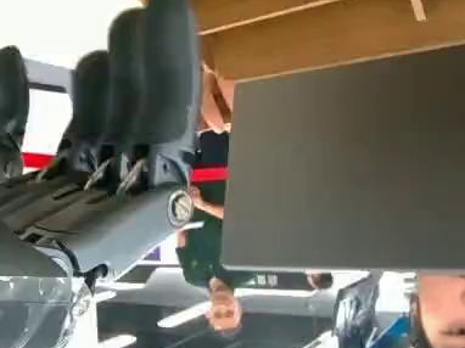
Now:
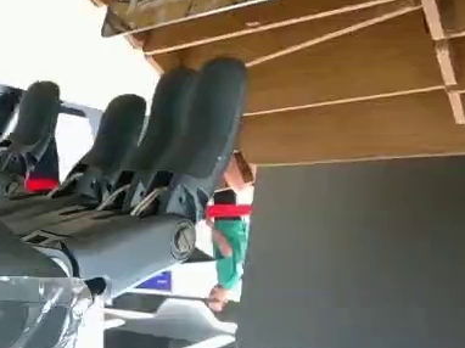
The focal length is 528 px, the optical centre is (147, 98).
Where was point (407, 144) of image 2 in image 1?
[373, 44]
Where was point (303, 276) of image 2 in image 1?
[283, 189]
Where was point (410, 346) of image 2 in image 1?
[386, 239]
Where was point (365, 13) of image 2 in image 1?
out of view
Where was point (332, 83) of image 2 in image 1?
out of view
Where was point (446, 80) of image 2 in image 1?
out of view
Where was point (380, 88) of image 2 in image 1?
out of view
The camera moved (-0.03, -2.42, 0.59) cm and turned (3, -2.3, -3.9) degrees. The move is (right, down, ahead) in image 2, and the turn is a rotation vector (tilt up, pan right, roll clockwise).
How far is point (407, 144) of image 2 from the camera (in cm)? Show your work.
Match in image 1: (373, 44)
Lens distortion: small
With the camera's turn undone = (373, 44) rotated by (-3, 2.3, 3.9) degrees = (400, 87)
Shift in y = 87 - 144 = -57 px
Pixels from centre = 87 - 98 = -11 px
Depth = (focal length · move down - pixels from centre · move ahead) / shift = (528 · (-2.42) - (-11) · 0.59) / (-57) = (-1277.76 - (-6.49)) / (-57) = -1271.27 / (-57) = 22.3 cm
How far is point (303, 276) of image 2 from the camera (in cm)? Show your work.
Match in image 1: (283, 189)
Lens distortion: small
With the camera's turn undone = (283, 189) rotated by (-3, 2.3, 3.9) degrees = (300, 229)
Shift in y = 229 - 276 = -47 px
Pixels from centre = 229 - 98 = 131 px
Depth = (focal length · move down - pixels from centre · move ahead) / shift = (528 · (-2.42) - 131 · 0.59) / (-47) = (-1277.76 - 77.29) / (-47) = -1355.05 / (-47) = 28.8 cm
